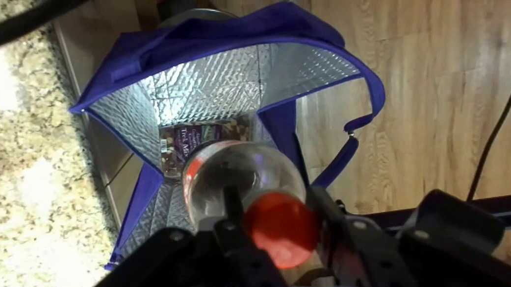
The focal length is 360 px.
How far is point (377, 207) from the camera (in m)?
1.554
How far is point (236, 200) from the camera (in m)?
0.153
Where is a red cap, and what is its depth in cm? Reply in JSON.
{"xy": [281, 223], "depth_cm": 14.7}
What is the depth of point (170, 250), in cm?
11.2
